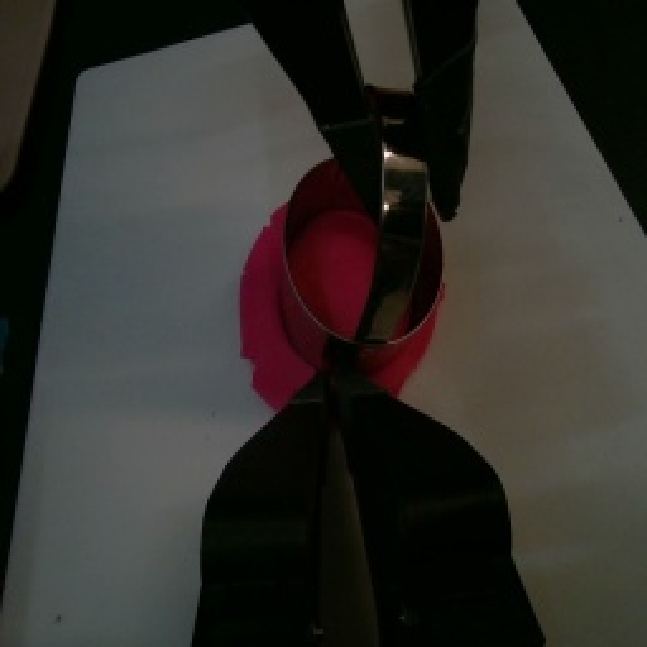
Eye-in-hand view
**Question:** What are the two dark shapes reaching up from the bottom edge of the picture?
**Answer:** Gripper fingers

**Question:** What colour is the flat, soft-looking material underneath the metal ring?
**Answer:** It is bright pinkish red.

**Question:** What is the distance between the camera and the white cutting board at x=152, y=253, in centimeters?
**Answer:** 19.1 cm

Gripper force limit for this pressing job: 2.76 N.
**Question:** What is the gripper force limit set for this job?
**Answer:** The gripper force limit is 2.76 N.

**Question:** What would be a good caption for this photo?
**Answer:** A dark gripper holds a round metal cutter over flattened dough-like material on a pale board.

